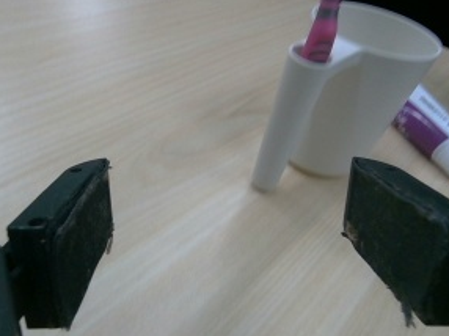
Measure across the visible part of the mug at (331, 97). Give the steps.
Physical size ~ 14.8 cm
Opposite edges: (266, 188), (392, 12)
Size in pixels = sqrt((392 - 266)**2 + (188 - 12)**2) = 216 px
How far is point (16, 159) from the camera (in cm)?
21.8
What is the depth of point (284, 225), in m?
0.21
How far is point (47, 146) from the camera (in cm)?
23.0
